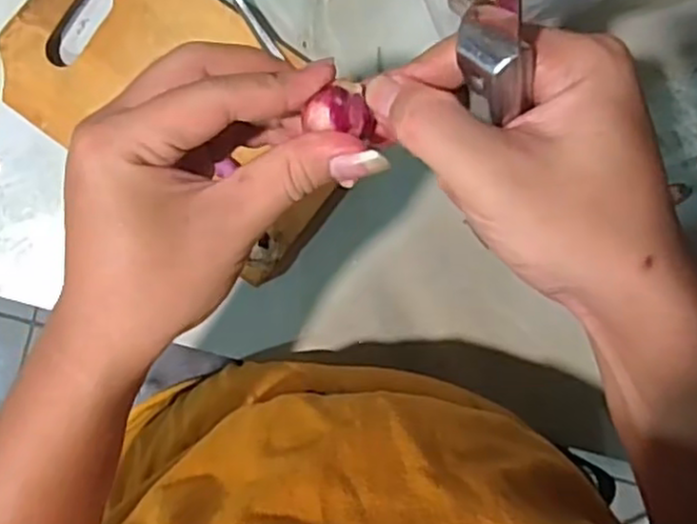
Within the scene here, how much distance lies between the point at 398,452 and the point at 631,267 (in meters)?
0.136

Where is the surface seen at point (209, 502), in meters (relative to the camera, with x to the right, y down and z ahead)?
(-0.058, 0.097, 0.299)

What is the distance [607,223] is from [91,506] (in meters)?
0.212

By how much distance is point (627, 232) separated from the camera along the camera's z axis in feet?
0.740

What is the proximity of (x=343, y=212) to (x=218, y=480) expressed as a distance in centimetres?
19.4

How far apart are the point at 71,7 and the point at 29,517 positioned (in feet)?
1.023

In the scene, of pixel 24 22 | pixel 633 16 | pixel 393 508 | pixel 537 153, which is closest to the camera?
pixel 537 153

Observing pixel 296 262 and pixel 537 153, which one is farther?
pixel 296 262

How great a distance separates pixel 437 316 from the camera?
46.8 cm

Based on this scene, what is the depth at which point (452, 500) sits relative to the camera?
293 mm

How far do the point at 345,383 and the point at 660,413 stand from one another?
0.186m

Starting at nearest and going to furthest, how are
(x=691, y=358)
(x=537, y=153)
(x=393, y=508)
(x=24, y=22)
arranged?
(x=537, y=153), (x=691, y=358), (x=393, y=508), (x=24, y=22)

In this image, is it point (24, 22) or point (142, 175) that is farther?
point (24, 22)

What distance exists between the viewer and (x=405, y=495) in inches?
11.68

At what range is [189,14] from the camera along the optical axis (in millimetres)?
431

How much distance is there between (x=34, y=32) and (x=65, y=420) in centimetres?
28.4

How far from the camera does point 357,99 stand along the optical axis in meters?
0.244

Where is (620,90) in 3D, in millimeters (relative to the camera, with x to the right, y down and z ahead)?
(85, -55, 227)

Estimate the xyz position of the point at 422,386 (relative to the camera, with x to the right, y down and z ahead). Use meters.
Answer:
(0.040, 0.069, 0.420)

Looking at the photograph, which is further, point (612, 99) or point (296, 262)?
point (296, 262)

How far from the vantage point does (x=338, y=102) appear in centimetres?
23.8

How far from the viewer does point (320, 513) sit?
288 mm

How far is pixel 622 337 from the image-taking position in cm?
25.2
